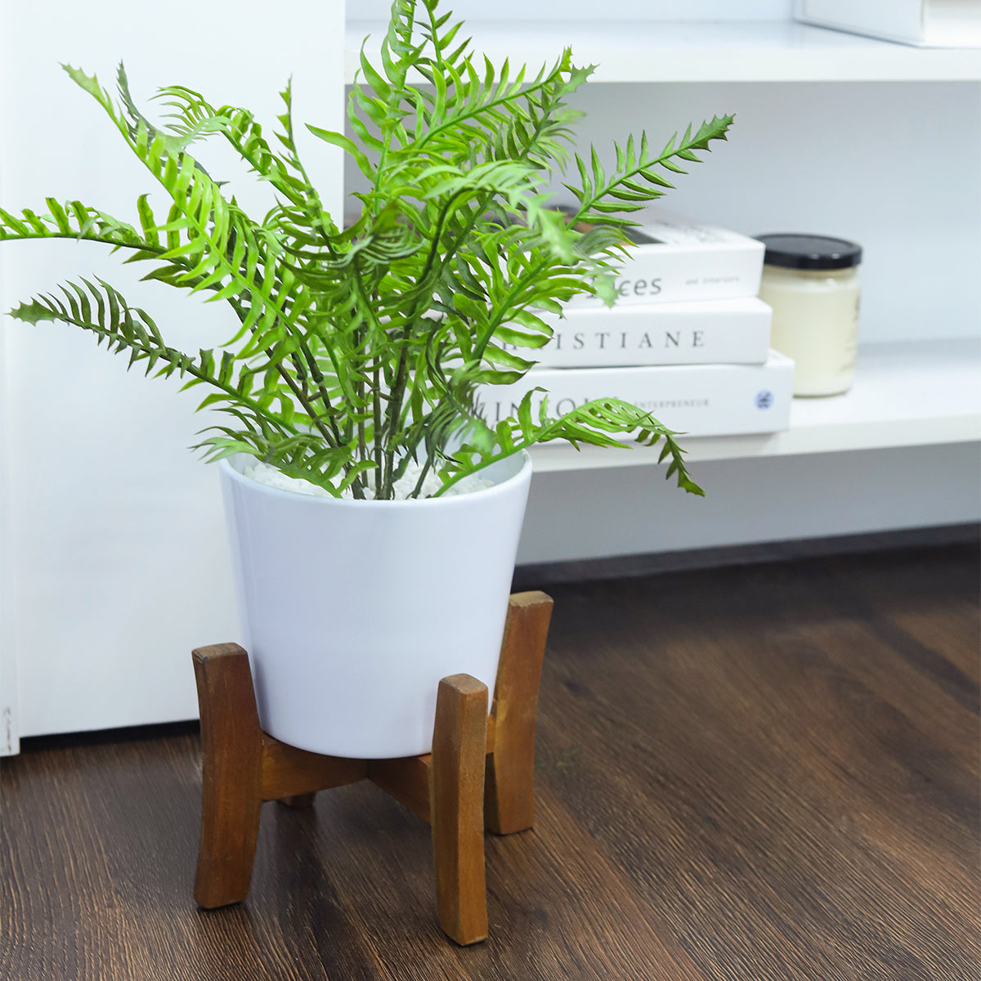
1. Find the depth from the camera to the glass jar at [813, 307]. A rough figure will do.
1.3 metres
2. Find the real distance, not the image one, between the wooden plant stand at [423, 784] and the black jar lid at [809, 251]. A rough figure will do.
0.5 metres
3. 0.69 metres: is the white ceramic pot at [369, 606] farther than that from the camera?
yes
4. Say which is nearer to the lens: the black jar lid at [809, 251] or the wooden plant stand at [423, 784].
the wooden plant stand
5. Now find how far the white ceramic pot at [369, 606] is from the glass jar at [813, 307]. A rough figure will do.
0.5 metres
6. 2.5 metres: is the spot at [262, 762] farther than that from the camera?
no
